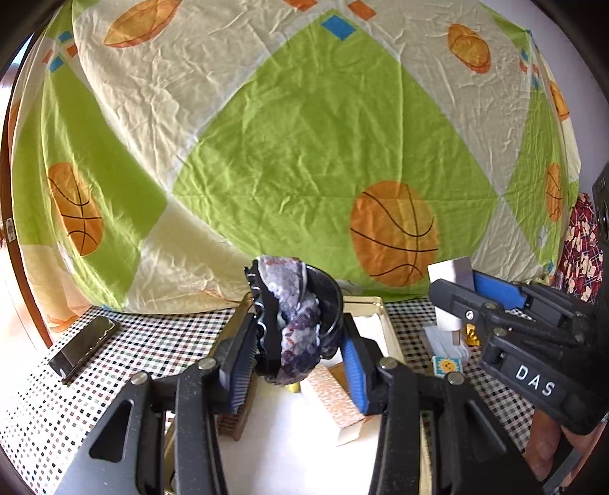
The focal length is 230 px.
From the point at (149, 195) to the patterned box near (335, 396) it is 33.7 centimetres.
Relative to the camera, the adapter near (449, 270) sits at a depth of 12.5 centimetres.
The point at (206, 399) and the adapter near (449, 270) are 14.6 centimetres apart.
The depth of the gold tin near (385, 316) is 27.4 centimetres.
